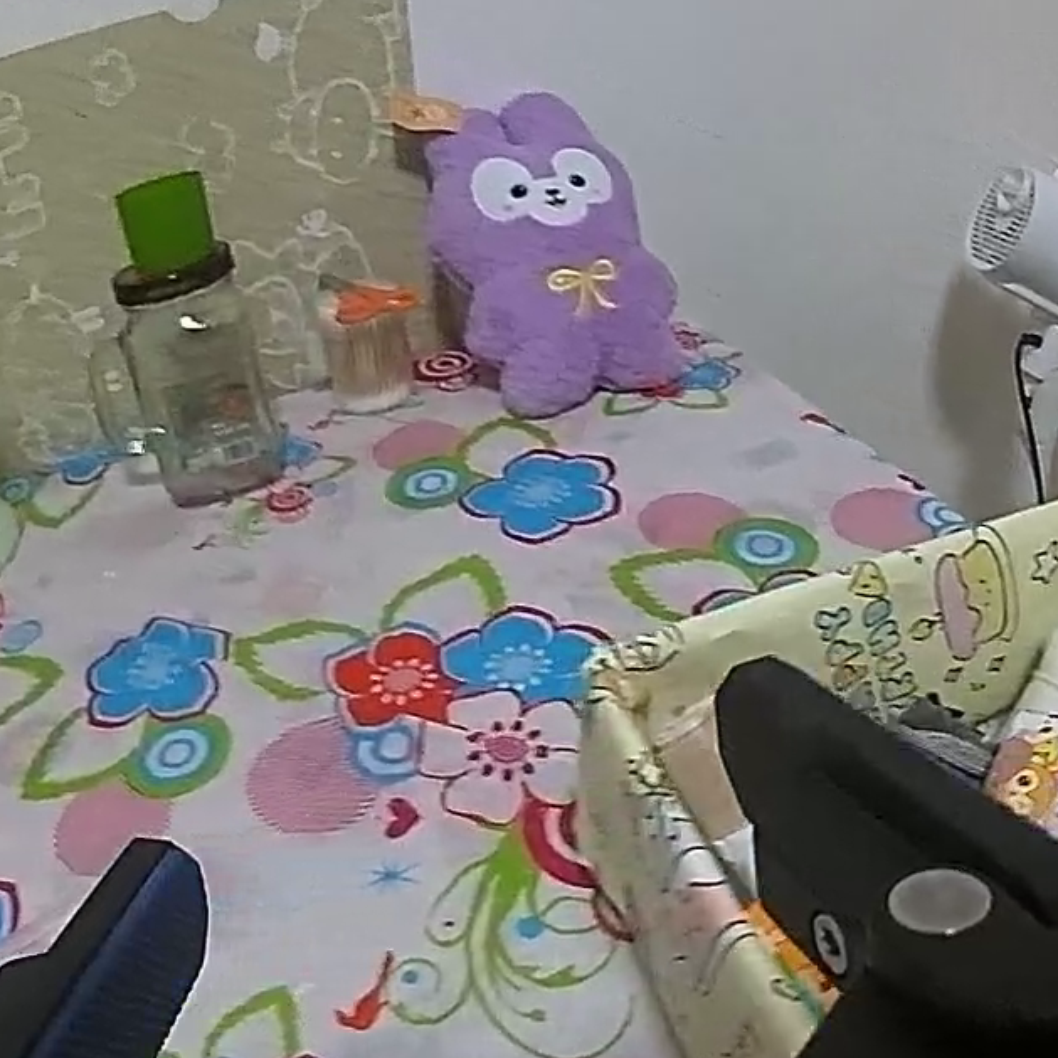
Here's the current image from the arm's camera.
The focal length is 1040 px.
Is the purple plush bunny under 200 millimeters across? True or false?

True

Using the wrist camera's axes, express the position of the green lid at (158,214) relative to the pale green fabric basket at (954,616) as left/right, up/down and forward/back distances.

Left by 346 millimeters; up by 206 millimeters; forward by 192 millimeters

In the picture, is the green lid further left or further right than the purple plush bunny?

Left

Quick one: is the purple plush bunny farther from the lens than the pale green fabric basket at (954,616), or closer?

Farther

Hey, in this wrist-cam shot, is the pale green fabric basket at (954,616) down or up from the purple plush bunny?

Down

